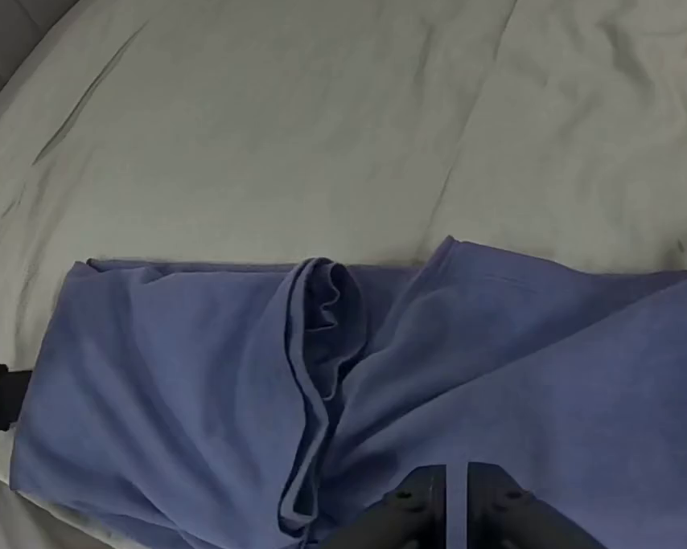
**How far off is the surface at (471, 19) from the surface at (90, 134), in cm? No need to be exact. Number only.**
39

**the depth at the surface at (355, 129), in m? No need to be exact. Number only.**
0.29

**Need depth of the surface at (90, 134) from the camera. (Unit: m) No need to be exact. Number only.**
0.44

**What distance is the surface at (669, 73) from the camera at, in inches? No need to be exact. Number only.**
9

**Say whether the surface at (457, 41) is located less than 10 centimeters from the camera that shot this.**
no

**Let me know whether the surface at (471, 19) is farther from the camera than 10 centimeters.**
yes

